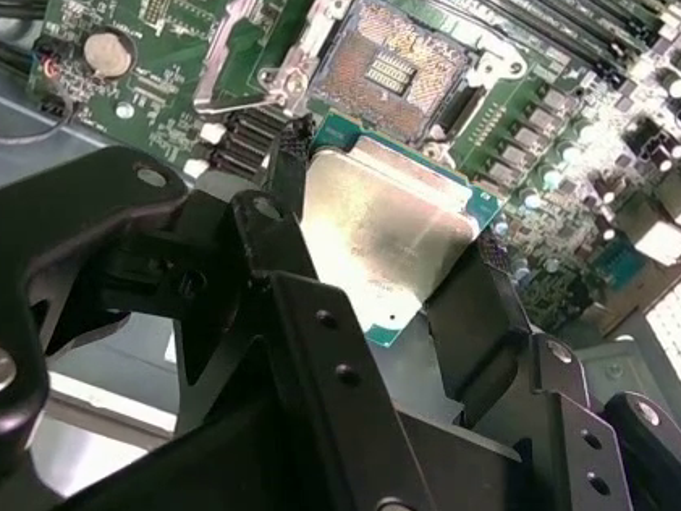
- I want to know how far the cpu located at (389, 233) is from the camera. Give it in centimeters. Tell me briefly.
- Roughly 14.7 cm.
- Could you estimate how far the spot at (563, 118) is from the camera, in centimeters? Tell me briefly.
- Maybe 29.4 cm.
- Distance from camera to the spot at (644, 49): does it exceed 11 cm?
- yes
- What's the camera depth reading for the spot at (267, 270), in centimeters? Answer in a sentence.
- The depth is 9.6 cm.
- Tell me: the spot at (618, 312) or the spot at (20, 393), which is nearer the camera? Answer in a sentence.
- The spot at (20, 393) sits closer.
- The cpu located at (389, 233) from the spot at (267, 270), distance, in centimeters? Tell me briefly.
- Roughly 5.6 cm.
